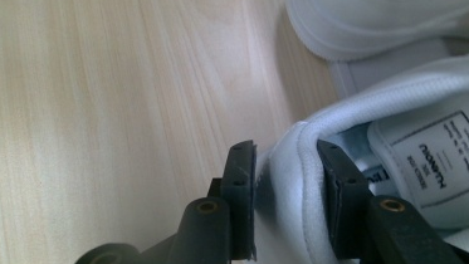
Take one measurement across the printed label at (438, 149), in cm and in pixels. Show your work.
True span ≈ 3.6 cm
Endpoints: (426, 125), (460, 194)
Span in the image = √((460 - 426)² + (194 - 125)²) = 77 px
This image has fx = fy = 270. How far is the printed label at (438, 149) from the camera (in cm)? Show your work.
Distance from the camera = focal length · true span / span in the image = 270 · 3.6 / 77 = 12.6 cm
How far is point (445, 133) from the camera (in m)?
0.140
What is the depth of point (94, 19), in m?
0.195
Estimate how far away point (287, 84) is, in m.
0.205
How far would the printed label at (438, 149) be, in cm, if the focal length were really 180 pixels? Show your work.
Distance from the camera = focal length · true span / span in the image = 180 · 3.6 / 77 = 8.4 cm
